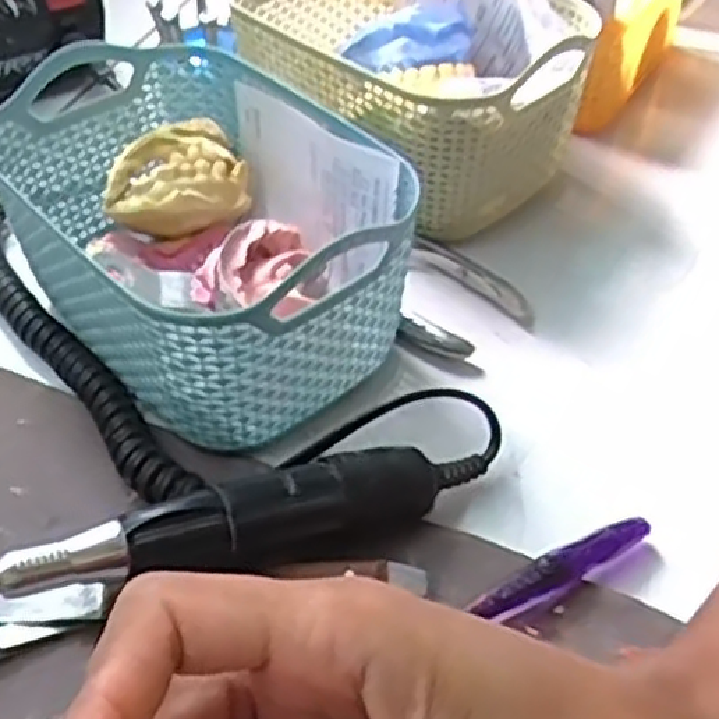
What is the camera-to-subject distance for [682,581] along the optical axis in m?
0.332

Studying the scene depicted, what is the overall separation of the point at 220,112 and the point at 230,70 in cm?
2.5

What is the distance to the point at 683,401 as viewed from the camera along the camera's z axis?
38.6 cm

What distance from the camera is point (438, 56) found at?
44.5 cm

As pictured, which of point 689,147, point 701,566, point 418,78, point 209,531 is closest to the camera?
point 209,531

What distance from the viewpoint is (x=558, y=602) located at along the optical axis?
0.313m

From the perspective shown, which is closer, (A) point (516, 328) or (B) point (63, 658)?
(B) point (63, 658)

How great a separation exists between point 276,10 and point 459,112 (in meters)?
0.156

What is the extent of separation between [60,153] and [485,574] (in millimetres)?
250

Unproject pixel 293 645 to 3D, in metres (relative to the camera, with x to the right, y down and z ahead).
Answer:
(-0.013, 0.056, 0.188)

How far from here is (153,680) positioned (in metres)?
0.178

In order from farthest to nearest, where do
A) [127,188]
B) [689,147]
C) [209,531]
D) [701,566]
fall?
[689,147] → [127,188] → [701,566] → [209,531]

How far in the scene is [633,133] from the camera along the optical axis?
0.509 meters

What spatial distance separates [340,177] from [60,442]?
0.149 meters

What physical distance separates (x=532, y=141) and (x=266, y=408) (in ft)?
0.599

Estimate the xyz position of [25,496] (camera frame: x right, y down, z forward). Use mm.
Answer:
(-121, 50, 343)

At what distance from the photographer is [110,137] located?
1.374ft

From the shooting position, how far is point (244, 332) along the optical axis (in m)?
0.303

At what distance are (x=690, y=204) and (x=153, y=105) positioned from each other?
0.855 ft

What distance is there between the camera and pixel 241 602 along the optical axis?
190mm

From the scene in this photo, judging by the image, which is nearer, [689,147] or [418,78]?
[418,78]

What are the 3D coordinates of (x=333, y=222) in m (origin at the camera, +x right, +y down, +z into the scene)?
(-0.011, -0.057, 0.395)

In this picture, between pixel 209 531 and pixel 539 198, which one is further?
pixel 539 198
